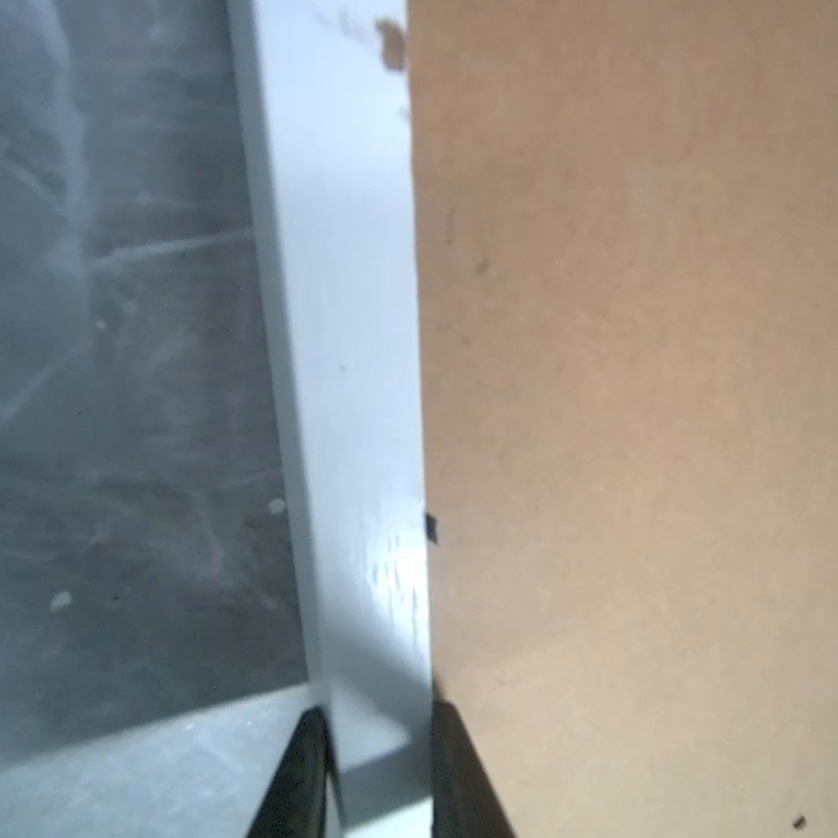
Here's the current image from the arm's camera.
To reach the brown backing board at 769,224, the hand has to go right.
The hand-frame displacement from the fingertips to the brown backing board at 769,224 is 6.9 cm right, 8.2 cm up and 3.2 cm forward.
